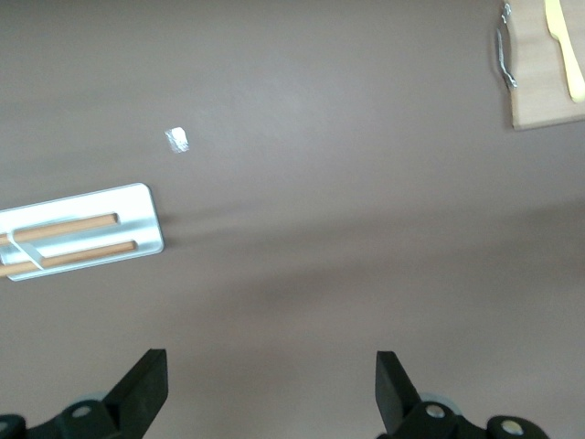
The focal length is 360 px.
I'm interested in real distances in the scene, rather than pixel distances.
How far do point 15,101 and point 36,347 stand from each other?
0.380 m

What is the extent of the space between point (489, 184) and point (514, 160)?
5.3 cm

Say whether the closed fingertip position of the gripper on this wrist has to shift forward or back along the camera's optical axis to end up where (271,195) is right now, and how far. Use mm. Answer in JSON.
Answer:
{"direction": "forward", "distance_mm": 382}

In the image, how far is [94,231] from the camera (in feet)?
1.773

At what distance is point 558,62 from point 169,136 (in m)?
0.595

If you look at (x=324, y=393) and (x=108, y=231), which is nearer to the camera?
(x=108, y=231)

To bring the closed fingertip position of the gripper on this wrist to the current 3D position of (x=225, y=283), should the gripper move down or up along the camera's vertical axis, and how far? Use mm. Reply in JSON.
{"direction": "down", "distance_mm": 34}

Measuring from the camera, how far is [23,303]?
552mm

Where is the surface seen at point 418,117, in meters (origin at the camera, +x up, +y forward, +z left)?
(0.162, 0.538, -0.187)

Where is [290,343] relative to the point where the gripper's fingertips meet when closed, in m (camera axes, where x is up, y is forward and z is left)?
(-0.135, 0.419, -0.002)

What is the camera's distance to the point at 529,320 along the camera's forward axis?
597 mm

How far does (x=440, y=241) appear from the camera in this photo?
0.569 metres

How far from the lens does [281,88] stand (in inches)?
20.60

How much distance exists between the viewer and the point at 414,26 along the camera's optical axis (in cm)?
51.8

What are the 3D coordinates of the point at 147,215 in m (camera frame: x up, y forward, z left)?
(0.012, 0.540, 0.226)

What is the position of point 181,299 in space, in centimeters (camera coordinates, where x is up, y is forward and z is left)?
(-12.1, 56.4, 18.2)

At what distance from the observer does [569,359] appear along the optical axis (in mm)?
612

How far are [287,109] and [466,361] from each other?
20.27 inches

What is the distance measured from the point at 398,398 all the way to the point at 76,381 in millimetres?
638

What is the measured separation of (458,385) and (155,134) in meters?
0.646

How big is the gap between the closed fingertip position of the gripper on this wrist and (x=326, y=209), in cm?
40.2

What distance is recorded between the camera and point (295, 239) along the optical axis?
1.830 feet

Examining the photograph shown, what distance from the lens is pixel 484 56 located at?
52.9cm
